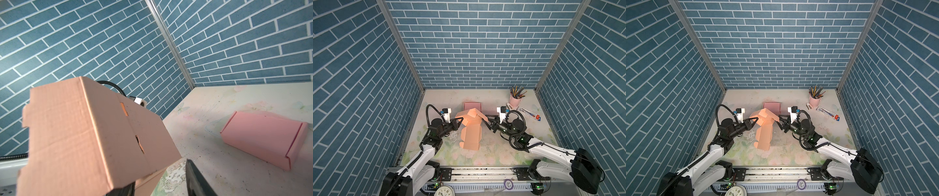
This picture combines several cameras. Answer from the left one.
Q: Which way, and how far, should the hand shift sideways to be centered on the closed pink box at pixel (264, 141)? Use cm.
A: 26.3 to the right
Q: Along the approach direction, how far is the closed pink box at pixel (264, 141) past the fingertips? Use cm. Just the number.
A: 14.0
